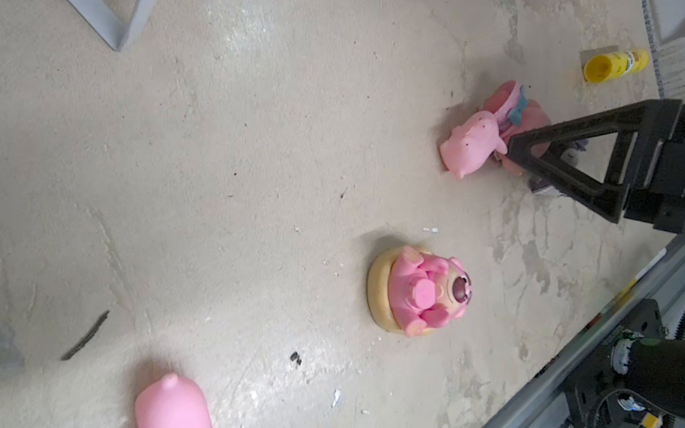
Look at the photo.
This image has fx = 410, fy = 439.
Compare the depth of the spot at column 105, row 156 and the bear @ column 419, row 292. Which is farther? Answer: The bear @ column 419, row 292, by depth.
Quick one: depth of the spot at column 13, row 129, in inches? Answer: That's 6.1 inches.
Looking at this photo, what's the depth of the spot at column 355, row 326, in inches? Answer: Estimated at 9.9 inches.
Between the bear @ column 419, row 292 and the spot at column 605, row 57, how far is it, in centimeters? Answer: The distance is about 35.5 centimeters.
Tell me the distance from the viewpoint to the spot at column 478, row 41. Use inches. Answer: 14.2 inches from the camera.
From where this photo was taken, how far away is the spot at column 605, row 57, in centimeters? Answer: I'd say 45.7 centimeters.
